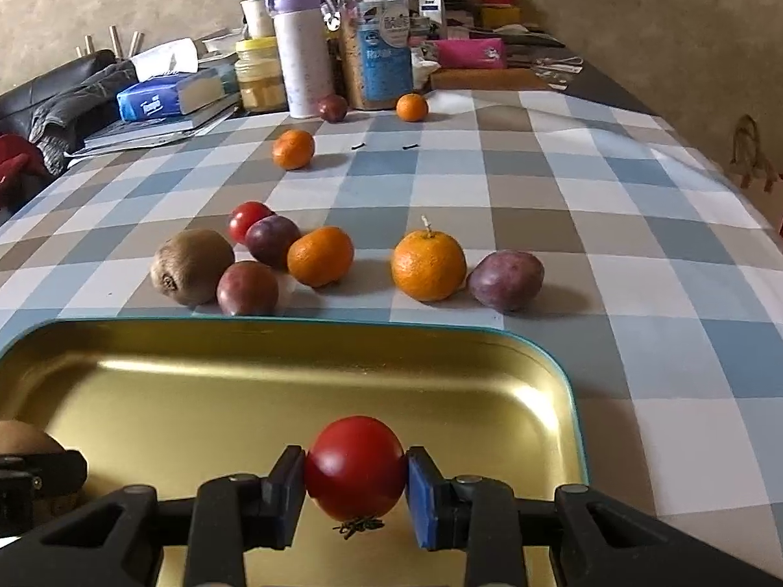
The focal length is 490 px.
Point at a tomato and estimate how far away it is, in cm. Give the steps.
Position in the image: (354, 462)
Edges: (347, 417), (362, 517)
Size in pixels = sqrt((362 - 347)^2 + (517 - 417)^2) = 101 px
Physical size ≈ 2.8 cm
Depth = focal length * physical size / size in pixels = 490 * 2.8 / 101 = 13.6 cm
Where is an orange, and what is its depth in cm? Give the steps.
Position in the image: (318, 257)
Edges: (289, 270), (352, 244)
Size in pixels = sqrt((352 - 289)^2 + (270 - 244)^2) = 68 px
Physical size ≈ 4.0 cm
Depth = focal length * physical size / size in pixels = 490 * 4.0 / 68 = 28.8 cm
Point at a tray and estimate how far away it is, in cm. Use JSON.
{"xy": [174, 404], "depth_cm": 23.5}
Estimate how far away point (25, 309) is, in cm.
33.6
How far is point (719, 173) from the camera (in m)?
0.384
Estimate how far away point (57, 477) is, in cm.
15.4
